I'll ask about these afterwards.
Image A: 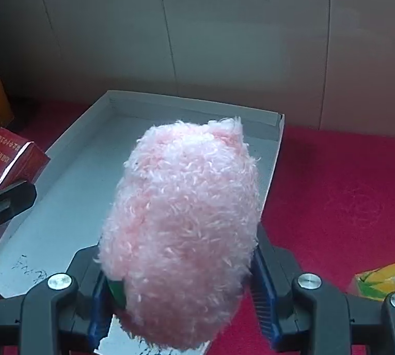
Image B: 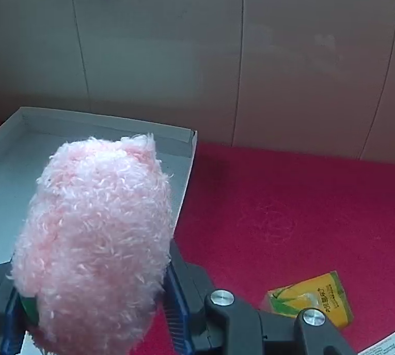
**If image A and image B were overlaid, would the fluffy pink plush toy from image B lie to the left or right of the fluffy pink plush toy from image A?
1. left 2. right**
1

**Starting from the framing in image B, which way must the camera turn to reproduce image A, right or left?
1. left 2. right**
1

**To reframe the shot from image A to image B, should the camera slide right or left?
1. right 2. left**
1

